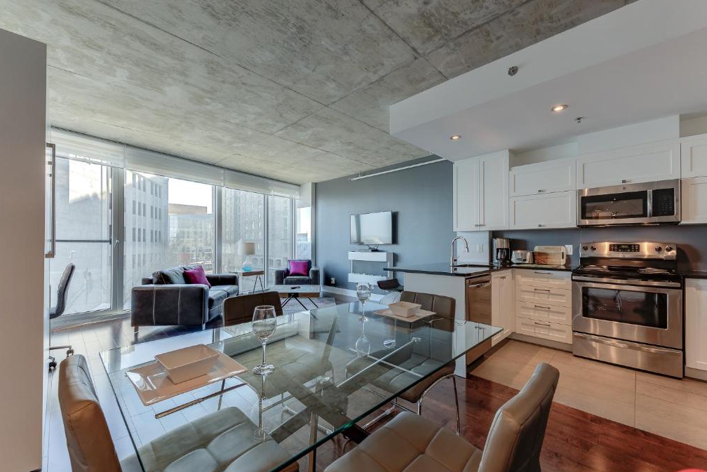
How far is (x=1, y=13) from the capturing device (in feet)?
6.71

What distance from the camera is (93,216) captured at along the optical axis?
174 inches

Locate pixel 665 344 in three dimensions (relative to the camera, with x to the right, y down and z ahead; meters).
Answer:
(2.81, 0.97, 2.64)

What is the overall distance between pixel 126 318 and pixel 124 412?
4.65 metres

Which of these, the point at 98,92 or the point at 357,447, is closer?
the point at 357,447

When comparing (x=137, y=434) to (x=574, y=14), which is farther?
(x=574, y=14)

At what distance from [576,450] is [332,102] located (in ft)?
11.3

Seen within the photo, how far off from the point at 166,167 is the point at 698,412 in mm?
6784

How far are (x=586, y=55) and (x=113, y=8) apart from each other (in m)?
3.23

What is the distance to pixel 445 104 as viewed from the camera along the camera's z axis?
9.09ft

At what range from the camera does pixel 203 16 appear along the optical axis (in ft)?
6.66

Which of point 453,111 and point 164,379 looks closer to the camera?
point 164,379

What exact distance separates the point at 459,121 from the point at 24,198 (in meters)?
3.22

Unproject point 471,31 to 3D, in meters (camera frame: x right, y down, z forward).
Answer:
(0.86, -1.49, 2.14)

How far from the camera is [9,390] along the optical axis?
150 centimetres

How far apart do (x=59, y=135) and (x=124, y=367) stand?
4487mm

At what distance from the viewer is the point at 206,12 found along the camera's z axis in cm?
200

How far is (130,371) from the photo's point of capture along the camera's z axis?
114 centimetres

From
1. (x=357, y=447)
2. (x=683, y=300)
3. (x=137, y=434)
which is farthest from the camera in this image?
(x=683, y=300)

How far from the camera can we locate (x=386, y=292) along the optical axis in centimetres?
552

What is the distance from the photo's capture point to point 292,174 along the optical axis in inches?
255

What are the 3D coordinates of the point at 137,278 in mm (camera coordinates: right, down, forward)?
(-3526, 699, 4760)

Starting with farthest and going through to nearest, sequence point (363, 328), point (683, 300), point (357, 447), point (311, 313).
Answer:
point (683, 300)
point (311, 313)
point (363, 328)
point (357, 447)
